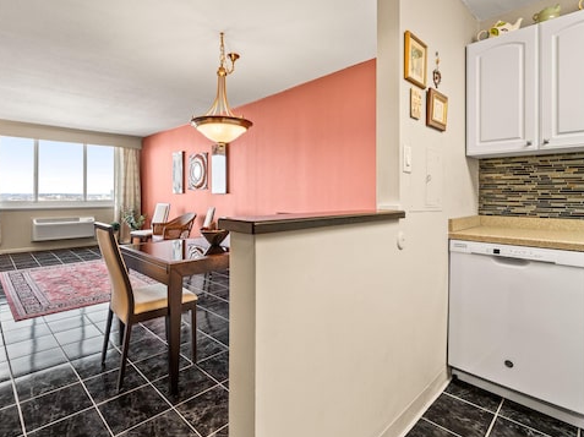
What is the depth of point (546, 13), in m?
1.837
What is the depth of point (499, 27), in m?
1.999
